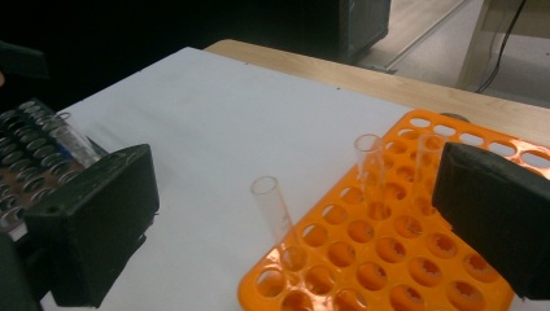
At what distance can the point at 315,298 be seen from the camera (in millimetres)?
169

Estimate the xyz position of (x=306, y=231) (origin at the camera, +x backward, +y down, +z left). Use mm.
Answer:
(-209, 56, -24)

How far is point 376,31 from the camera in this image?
1.871 metres

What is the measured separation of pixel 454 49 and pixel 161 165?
210.3 centimetres

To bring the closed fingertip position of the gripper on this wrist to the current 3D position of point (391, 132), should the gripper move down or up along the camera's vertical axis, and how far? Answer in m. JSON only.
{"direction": "up", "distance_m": 0.028}

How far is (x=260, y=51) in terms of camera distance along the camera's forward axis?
1.994 feet

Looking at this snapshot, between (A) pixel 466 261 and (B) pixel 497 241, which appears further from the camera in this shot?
(A) pixel 466 261

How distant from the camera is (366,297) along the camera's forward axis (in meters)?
0.165

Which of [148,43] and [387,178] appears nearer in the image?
[387,178]

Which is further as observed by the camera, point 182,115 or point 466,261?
point 182,115

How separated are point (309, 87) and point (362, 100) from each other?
0.284 feet

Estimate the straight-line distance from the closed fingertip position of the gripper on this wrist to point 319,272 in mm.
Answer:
99

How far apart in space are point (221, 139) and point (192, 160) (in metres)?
0.047

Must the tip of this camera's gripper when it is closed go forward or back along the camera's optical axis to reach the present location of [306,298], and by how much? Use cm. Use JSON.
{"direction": "forward", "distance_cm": 5.7}

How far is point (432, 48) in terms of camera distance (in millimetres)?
1891

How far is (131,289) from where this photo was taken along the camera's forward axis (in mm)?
242

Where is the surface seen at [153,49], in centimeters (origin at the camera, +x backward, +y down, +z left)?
(-88.6, -33.3, 38.2)

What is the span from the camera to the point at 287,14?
1.305 m

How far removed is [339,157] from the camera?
0.318m

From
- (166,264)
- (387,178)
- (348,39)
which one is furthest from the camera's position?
(348,39)

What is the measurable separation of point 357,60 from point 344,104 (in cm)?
161.0

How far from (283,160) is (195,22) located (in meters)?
0.831

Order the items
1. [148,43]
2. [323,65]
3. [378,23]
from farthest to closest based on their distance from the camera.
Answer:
[378,23]
[148,43]
[323,65]

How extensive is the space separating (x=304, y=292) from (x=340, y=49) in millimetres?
1541

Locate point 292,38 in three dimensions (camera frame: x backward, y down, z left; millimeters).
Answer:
(-1403, -585, -89)

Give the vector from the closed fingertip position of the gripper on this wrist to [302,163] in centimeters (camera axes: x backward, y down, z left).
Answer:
(-20.8, 0.3, -2.3)

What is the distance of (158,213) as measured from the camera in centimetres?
30.0
